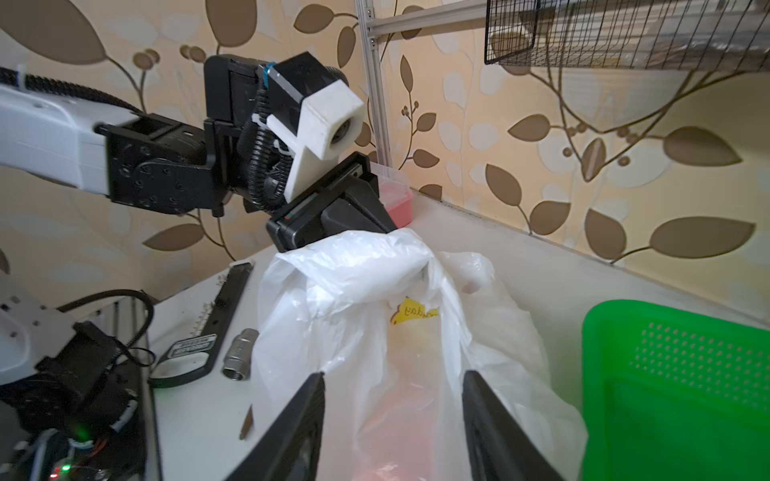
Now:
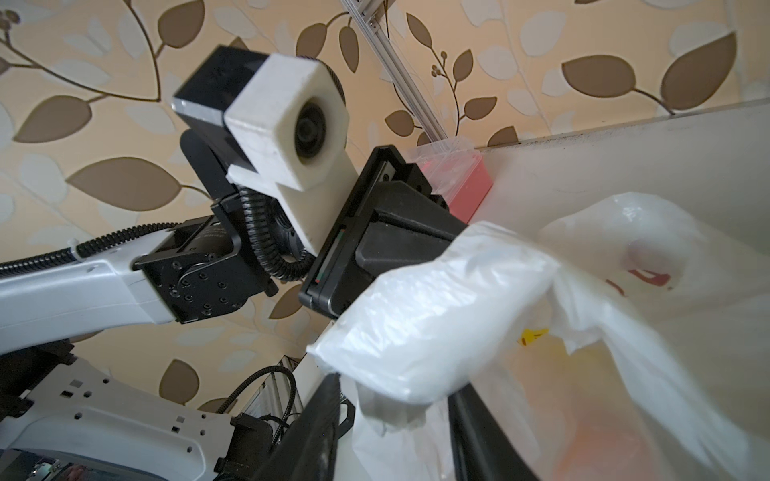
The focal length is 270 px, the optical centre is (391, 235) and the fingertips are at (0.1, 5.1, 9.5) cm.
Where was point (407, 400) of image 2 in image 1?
[337, 298]
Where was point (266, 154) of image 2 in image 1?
[314, 131]
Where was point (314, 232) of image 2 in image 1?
[298, 185]
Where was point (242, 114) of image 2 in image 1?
[315, 105]
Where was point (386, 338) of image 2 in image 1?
[341, 261]
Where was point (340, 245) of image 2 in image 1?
[312, 202]
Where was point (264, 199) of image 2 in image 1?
[273, 145]
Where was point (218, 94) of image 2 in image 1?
[302, 83]
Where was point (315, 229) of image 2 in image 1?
[299, 184]
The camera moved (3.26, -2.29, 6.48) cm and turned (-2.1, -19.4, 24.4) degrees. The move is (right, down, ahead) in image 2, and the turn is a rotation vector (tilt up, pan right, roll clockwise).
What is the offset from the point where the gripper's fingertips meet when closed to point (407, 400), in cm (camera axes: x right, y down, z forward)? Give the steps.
In image 1: (337, 298)
Lens distortion: small
Corrected for the turn = (337, 298) rotated by (2.1, 19.4, -24.4) degrees = (456, 285)
Shift in y = 285 − 400 = -115 px
Pixels from centre = 285 − 235 = 50 px
Depth = (focal length × move down − pixels from centre × move ahead) / shift = (270 × (-2.29) − 50 × 6.48) / (-115) = (-618.3 − 324) / (-115) = -942.3 / (-115) = 8.2 cm
Right of the camera ≈ 0.5 cm
Down from the camera ≈ 4.7 cm
From the fingertips = (right, down, depth) − fingertips = (0.5, 4.7, 8.2) − (0.1, 5.1, 9.5) = (0.4, -0.4, -1.3) cm
Is that point where the fingertips would close? yes
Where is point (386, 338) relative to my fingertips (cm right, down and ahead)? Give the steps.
In image 1: (341, 261)
Lens distortion: small
Corrected for the turn = (341, 261) rotated by (2.1, 19.4, -24.4) degrees = (444, 250)
Shift in y = 250 − 338 = -88 px
Pixels from centre = 250 − 235 = 15 px
Depth = (focal length × move down − pixels from centre × move ahead) / shift = (270 × (-2.29) − 15 × 6.48) / (-88) = (-618.3 − 97.2) / (-88) = -715.5 / (-88) = 8.1 cm
Right of the camera ≈ -0.1 cm
Down from the camera ≈ 2.9 cm
From the fingertips = (right, down, depth) − fingertips = (-0.1, 2.9, 8.1) − (0.1, 5.1, 9.5) = (-0.2, -2.2, -1.4) cm
Is that point where the fingertips would close? no
